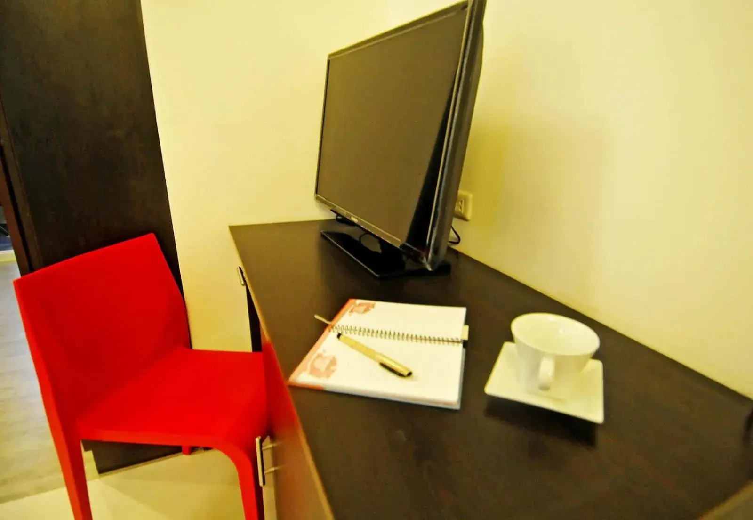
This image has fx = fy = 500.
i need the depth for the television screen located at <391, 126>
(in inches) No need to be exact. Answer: 35 inches
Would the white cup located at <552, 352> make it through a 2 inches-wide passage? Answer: no
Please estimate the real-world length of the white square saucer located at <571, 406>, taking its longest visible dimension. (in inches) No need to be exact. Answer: 5 inches
